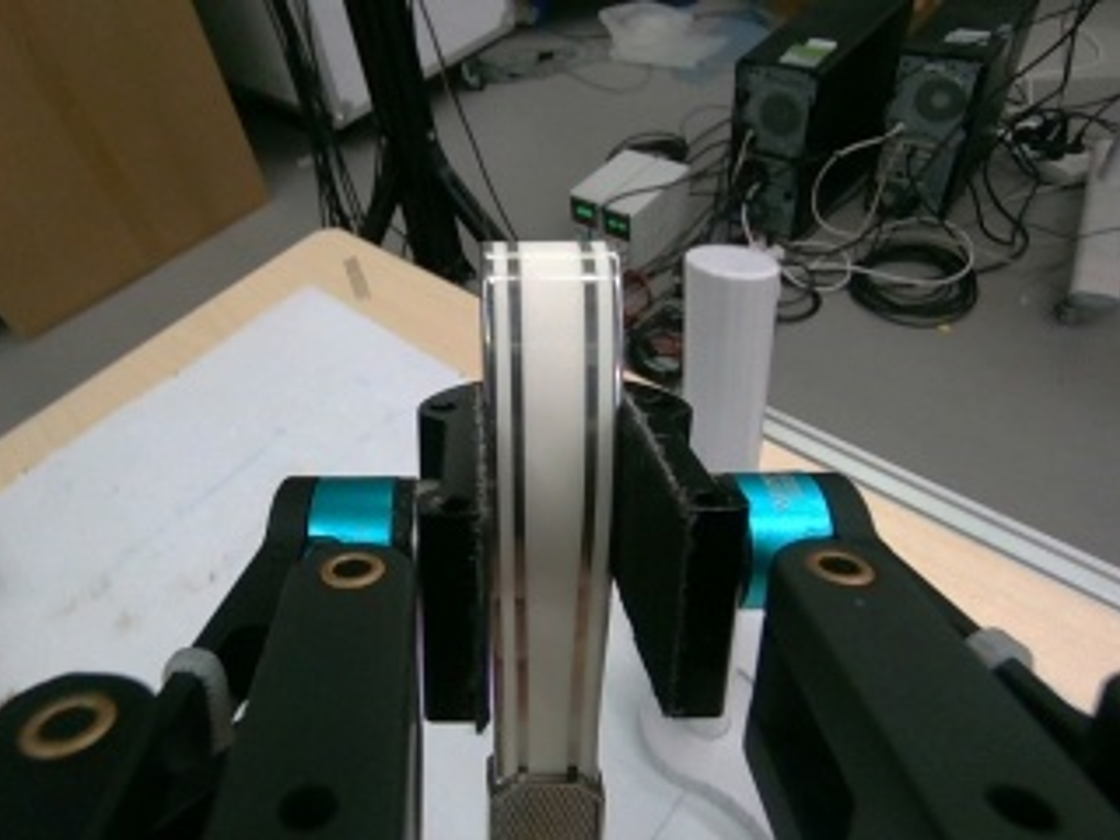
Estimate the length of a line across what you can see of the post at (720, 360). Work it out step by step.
Real size ≈ 2.1 cm
Endpoints: (684, 360), (771, 360)
Size in the image = 771 - 684 = 87 px
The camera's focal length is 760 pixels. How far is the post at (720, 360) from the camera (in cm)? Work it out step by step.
Depth = focal length × real size / size in the image = 760 × 2.1 / 87 = 18.3 cm
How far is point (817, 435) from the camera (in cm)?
119.5
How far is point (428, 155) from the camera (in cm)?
147.3
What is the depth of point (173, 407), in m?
0.569
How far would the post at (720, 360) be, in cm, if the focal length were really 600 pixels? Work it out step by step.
Depth = focal length × real size / size in the image = 600 × 2.1 / 87 = 14.5 cm
